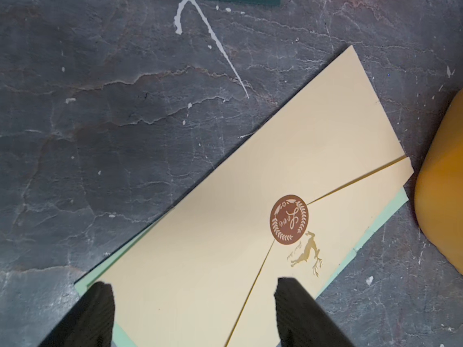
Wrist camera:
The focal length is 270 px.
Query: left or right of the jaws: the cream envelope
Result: Right, no doubt.
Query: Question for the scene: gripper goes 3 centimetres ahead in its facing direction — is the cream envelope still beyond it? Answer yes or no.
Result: yes
